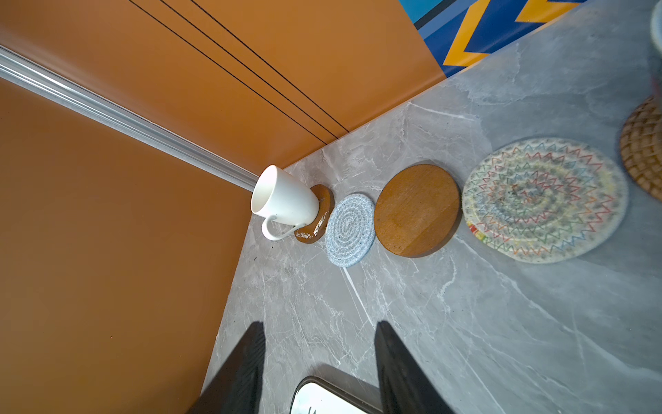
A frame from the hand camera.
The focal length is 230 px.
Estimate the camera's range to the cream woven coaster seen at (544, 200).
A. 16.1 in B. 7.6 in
B. 7.6 in
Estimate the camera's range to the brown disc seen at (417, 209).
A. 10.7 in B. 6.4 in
A. 10.7 in
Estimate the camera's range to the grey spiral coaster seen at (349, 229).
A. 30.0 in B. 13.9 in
B. 13.9 in
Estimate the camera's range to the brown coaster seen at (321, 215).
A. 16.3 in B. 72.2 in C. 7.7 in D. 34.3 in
A. 16.3 in
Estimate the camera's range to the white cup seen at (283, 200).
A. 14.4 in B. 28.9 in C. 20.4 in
A. 14.4 in
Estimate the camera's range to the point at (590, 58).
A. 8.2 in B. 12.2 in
A. 8.2 in
